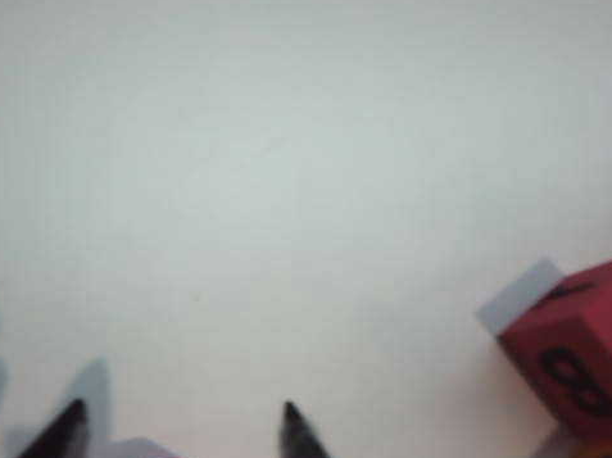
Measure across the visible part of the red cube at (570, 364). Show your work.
Real size ≈ 6.4 cm
Edges: (570, 276), (570, 427)
Size in pixels = 427 - 276 = 151 px
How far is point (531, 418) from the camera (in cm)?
24.5
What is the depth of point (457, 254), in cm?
26.8
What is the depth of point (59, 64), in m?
0.262
